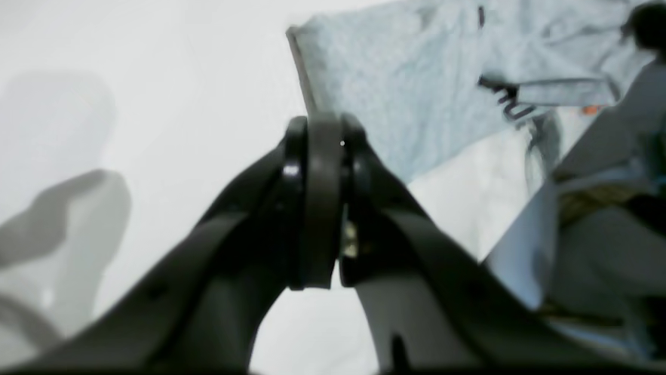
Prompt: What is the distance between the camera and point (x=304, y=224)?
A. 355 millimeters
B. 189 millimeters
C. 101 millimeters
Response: C

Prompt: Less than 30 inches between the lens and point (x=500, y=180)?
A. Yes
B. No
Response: A

